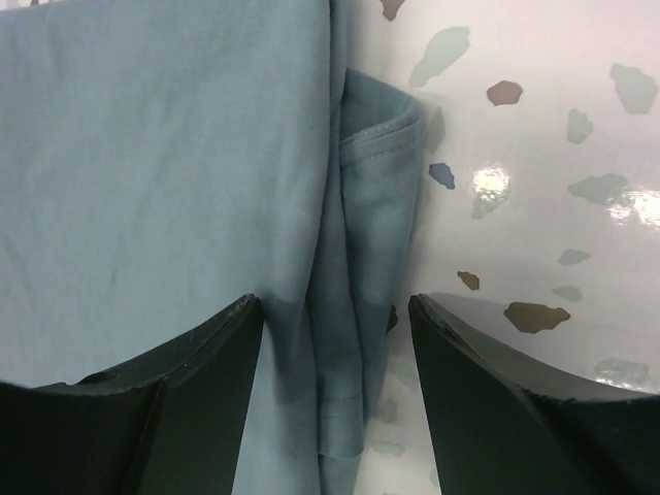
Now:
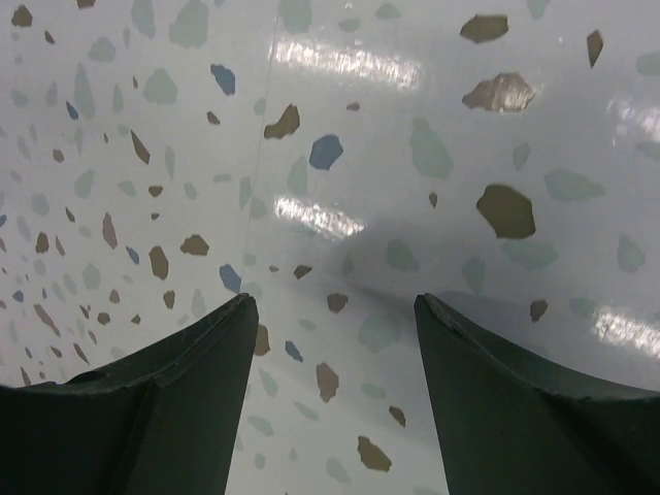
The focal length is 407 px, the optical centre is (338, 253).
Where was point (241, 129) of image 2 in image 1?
hidden
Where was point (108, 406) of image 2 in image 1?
on the gripper
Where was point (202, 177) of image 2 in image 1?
hidden
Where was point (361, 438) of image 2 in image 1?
out of view
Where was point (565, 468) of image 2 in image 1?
on the gripper
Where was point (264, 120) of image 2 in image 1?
hidden
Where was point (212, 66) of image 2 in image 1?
hidden
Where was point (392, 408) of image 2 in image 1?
out of view
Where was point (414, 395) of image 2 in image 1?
out of view
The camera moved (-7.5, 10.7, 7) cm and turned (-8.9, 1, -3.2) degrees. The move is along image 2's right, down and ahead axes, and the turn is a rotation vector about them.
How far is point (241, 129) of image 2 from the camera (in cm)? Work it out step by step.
In image 1: hidden, so can't triangulate
Depth by eye ≈ 17.3 cm
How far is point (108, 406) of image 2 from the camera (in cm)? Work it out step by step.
In image 1: it moves with the camera, so can't triangulate
Depth by eye ≈ 5.5 cm
